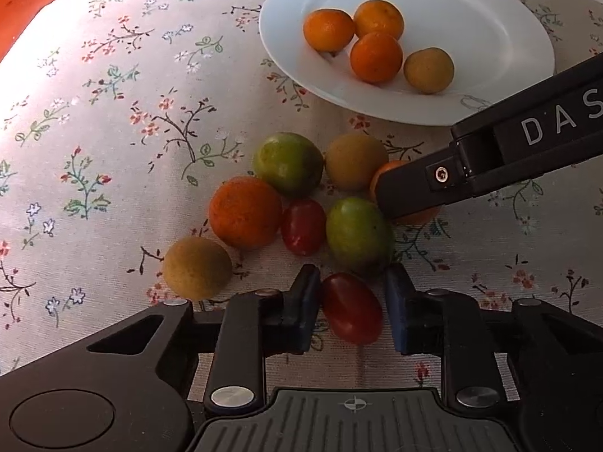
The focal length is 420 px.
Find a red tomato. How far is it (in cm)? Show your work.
Location: (351, 308)
Endpoints: (352, 275), (352, 344)
Apparent span = 344 − 275 = 69 px
Actual span ≈ 2.4 cm
Depth = focal length × actual span / apparent span = 420 × 2.4 / 69 = 14.6 cm
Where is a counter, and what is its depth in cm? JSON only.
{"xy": [104, 101], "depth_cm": 23.2}
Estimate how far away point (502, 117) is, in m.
0.09
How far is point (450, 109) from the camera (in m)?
0.22
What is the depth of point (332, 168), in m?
0.19
